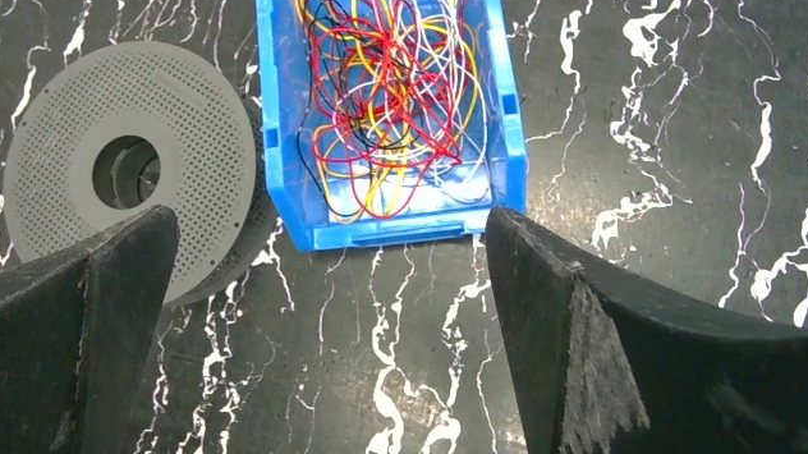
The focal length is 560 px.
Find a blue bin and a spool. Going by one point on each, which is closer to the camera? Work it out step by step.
Blue bin: pixel (278, 70), depth: about 34.9 cm
Spool: pixel (127, 166), depth: about 44.2 cm
Depths: 34.9 < 44.2
Closer to the camera: blue bin
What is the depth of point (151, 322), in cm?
13.1
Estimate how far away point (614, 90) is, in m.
0.418
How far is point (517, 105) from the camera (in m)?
0.315
